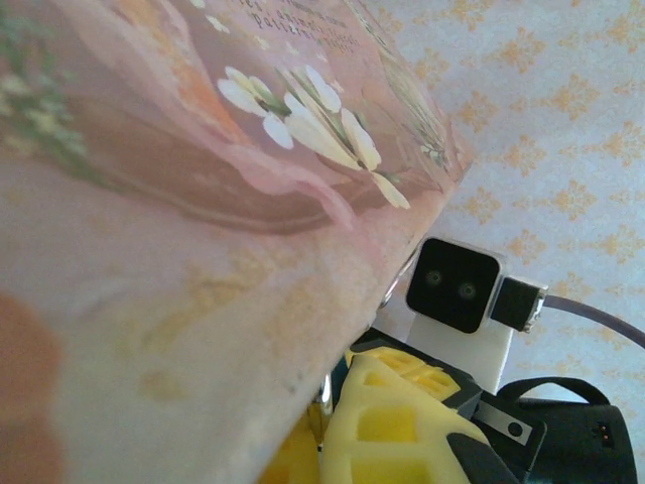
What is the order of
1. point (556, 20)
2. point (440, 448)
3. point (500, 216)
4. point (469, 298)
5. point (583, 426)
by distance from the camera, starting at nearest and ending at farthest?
point (440, 448) → point (469, 298) → point (583, 426) → point (556, 20) → point (500, 216)

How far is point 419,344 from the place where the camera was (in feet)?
0.724

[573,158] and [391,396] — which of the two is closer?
[391,396]

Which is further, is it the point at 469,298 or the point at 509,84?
the point at 509,84

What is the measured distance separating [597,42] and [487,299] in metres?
0.500

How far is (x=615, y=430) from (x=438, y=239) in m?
0.147

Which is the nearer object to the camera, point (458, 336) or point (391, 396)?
point (391, 396)

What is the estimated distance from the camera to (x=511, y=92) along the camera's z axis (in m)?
0.556

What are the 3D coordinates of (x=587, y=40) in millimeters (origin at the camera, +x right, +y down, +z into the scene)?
(347, -261, 506)

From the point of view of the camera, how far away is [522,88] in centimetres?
54.9

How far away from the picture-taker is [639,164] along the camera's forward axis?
0.525 m

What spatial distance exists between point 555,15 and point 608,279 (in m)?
0.377

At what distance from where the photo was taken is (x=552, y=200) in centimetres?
57.6

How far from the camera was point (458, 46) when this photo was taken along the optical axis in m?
0.565

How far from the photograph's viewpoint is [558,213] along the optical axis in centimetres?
57.8

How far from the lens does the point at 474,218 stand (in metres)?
0.627

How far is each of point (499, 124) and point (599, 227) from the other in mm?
205

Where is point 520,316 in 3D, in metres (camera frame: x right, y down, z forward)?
(0.101, 0.036, 0.196)

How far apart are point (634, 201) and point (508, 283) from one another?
486 mm

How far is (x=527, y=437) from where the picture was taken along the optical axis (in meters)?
0.180

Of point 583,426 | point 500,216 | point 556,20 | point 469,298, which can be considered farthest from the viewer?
point 500,216

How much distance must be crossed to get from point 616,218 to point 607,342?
0.197m

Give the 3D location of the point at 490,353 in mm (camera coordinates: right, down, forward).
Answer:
(88, 56, 201)
